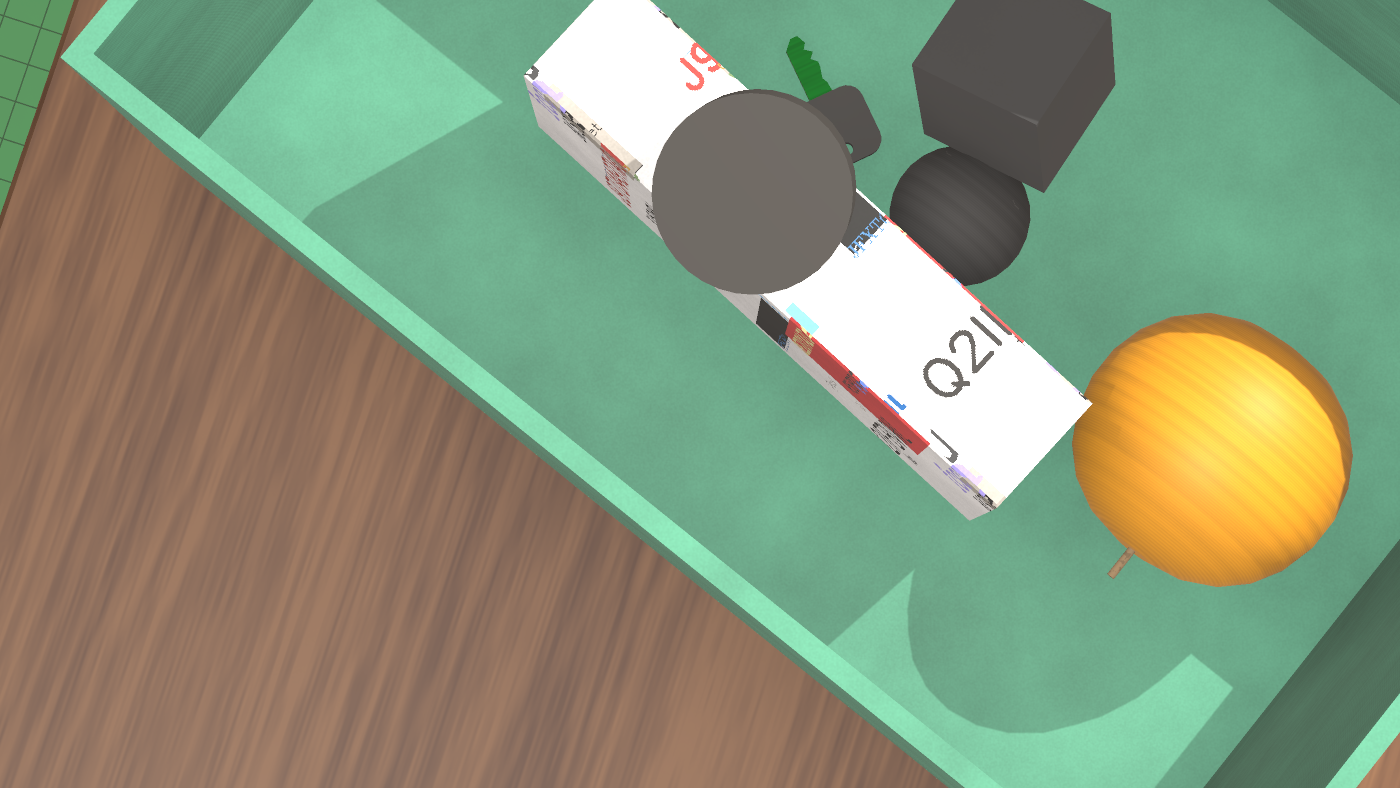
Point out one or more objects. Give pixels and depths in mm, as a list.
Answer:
- cap [754, 191]: 906 mm
- box [850, 308]: 932 mm

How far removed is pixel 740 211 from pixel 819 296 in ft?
0.13

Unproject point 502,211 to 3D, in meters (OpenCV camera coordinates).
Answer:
(-0.061, -0.057, 1.028)

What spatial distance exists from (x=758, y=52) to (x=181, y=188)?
185 mm

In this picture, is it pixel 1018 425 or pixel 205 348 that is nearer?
pixel 1018 425

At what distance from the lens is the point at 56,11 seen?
1937 mm

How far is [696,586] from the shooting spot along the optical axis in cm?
102.2

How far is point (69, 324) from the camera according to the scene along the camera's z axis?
1028 mm

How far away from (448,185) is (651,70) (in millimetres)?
115

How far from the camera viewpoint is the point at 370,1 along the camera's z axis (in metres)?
1.03

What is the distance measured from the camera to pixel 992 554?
1020 millimetres

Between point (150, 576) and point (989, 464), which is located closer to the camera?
point (989, 464)

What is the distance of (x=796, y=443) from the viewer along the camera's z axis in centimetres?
102.3

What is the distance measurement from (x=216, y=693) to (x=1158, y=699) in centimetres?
29.0

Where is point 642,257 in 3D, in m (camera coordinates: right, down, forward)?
(-0.018, -0.042, 1.027)

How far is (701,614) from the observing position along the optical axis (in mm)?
1021

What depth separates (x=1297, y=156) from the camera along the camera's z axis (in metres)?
1.03

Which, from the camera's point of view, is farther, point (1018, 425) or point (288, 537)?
point (288, 537)
